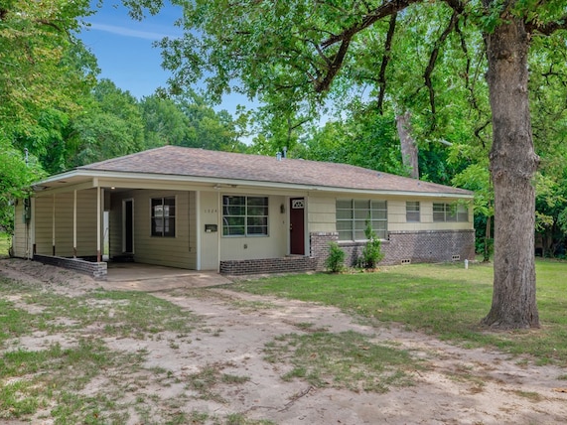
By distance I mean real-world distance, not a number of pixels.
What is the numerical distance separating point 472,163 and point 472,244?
380cm

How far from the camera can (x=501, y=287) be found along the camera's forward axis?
6509 mm

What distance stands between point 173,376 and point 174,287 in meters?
6.05

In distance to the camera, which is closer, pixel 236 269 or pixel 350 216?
pixel 236 269

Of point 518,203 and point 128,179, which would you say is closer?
point 518,203

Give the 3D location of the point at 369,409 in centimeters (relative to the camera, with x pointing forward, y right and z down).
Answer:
(357, 67, 154)

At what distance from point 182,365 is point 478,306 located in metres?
5.78

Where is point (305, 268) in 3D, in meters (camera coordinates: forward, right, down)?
(13.67, 0.65, 1.68)

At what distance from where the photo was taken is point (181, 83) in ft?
29.2

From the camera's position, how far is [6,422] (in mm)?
3212

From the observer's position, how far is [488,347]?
5.60 meters

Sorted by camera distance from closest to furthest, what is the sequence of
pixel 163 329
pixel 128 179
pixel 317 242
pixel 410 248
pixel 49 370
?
pixel 49 370 < pixel 163 329 < pixel 128 179 < pixel 317 242 < pixel 410 248

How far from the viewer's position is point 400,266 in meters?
15.8

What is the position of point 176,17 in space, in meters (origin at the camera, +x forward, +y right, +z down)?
(9.99, -2.36, -4.29)

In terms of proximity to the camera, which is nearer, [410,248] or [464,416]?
[464,416]

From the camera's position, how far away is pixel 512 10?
5420 mm

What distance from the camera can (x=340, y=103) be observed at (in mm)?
23520

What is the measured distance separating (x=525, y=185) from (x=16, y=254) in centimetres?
1579

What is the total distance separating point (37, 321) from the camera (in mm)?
6501

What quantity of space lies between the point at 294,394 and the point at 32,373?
8.14 ft

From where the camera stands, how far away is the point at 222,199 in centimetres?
1304

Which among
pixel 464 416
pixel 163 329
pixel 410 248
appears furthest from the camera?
pixel 410 248

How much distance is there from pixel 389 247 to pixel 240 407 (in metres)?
13.2
